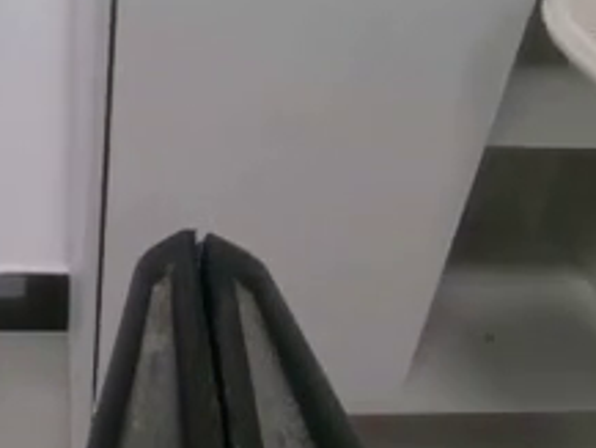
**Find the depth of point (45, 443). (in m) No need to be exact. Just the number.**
0.82

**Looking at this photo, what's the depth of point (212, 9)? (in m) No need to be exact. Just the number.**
0.53

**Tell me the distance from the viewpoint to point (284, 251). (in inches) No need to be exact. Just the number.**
25

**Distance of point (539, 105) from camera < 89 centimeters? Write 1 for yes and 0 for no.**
1

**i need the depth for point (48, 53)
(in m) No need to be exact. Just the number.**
0.80

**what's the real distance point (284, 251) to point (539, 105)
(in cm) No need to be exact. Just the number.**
21

